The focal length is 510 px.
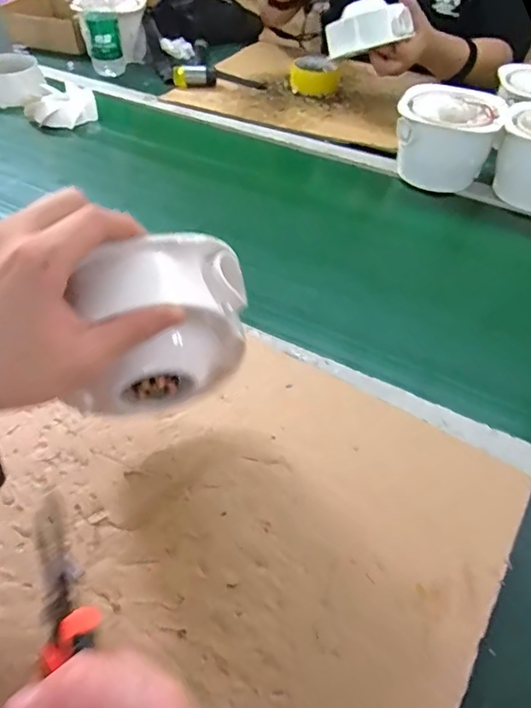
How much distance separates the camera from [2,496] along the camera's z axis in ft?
1.252

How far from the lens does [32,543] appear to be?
362mm

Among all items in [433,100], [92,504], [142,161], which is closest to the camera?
[92,504]

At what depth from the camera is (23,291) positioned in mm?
254

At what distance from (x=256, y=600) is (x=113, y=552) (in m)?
0.106

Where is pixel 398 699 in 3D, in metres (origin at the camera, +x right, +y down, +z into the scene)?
(0.078, 0.202, 0.301)

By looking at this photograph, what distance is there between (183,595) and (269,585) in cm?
5.7

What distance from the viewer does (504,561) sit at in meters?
0.352

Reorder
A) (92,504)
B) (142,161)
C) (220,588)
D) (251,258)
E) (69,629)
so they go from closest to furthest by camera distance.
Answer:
(69,629) → (220,588) → (92,504) → (251,258) → (142,161)

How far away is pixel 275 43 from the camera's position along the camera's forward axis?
1.189 metres

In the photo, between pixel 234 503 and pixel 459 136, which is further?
pixel 459 136

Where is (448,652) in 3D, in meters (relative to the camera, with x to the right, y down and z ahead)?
(0.113, 0.184, 0.316)

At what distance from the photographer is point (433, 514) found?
1.234 feet

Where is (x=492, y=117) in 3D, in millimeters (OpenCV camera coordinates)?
(296, -309, 672)

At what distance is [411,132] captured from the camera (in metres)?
0.699

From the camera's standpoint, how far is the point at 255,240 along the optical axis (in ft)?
2.164

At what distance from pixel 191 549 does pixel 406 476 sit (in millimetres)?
171

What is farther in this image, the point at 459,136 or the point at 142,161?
the point at 142,161

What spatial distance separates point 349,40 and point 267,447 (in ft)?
2.295

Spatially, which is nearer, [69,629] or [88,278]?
[69,629]

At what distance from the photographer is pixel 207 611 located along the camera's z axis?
333mm

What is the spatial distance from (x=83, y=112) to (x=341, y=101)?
0.463 meters

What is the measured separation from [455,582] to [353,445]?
0.122 meters
